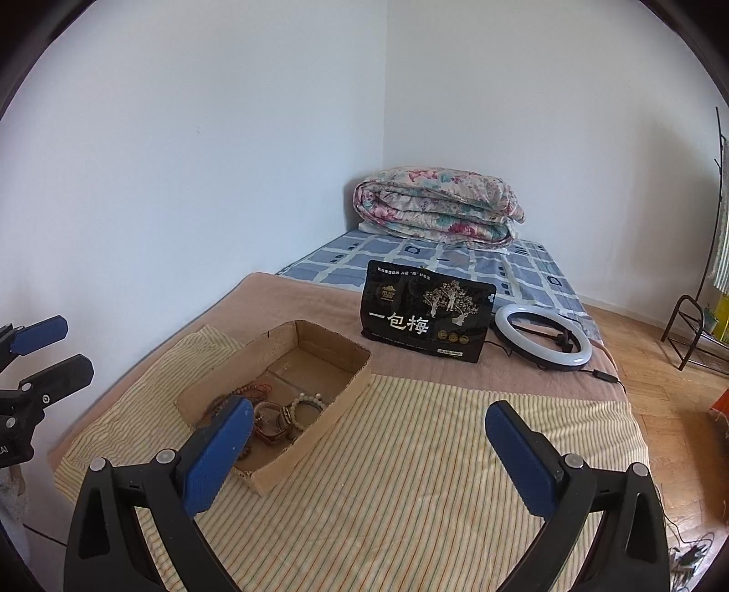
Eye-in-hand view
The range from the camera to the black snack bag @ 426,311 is 49.1 cm.
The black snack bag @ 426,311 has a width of 14.4 cm.
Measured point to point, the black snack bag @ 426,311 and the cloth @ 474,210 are 78.2 cm apart.
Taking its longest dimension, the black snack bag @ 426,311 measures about 23.2 cm.
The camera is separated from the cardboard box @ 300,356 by 47.8 cm.
